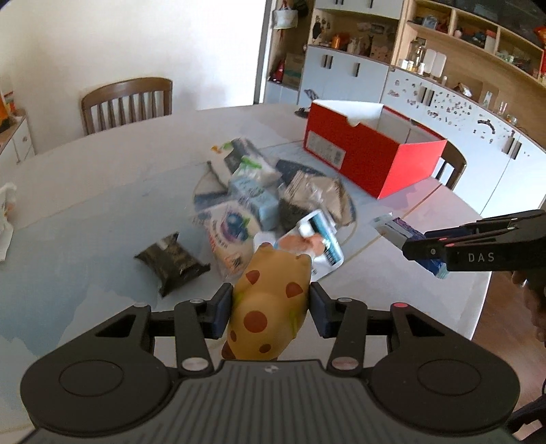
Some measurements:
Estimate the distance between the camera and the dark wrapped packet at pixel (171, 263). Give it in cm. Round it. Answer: I'd estimate 23 cm.
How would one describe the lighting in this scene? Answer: Bright and fairly even
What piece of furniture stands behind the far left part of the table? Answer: A wooden chair
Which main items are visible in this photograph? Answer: Table, assorted packets, red box, chairs, cabinets, shelves, black grippers
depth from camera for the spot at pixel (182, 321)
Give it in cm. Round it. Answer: I'd estimate 8 cm.
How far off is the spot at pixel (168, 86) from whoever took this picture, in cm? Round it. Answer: 101 cm from the camera.
